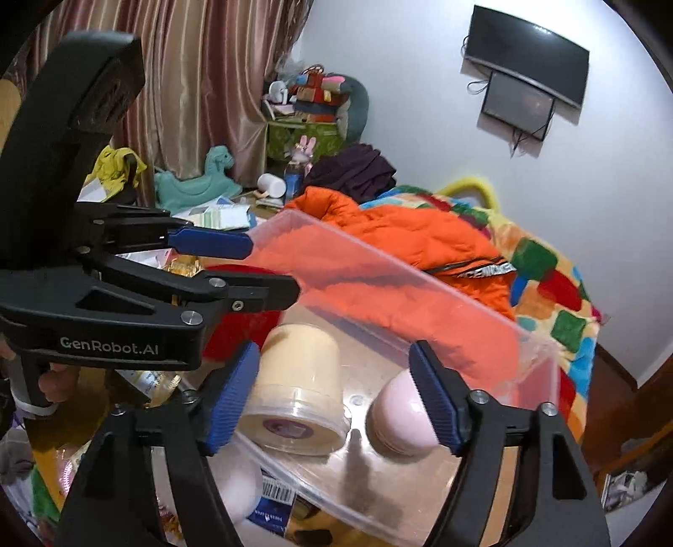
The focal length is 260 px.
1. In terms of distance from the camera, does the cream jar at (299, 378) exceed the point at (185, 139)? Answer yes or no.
No.
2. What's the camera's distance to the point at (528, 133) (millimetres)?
About 944 millimetres.
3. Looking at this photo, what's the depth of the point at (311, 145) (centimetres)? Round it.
About 103 centimetres.
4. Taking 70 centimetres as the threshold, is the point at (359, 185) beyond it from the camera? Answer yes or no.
Yes.
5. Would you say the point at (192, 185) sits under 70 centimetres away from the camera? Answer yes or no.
No.
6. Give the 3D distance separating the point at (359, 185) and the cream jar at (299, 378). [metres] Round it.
About 0.86 metres.
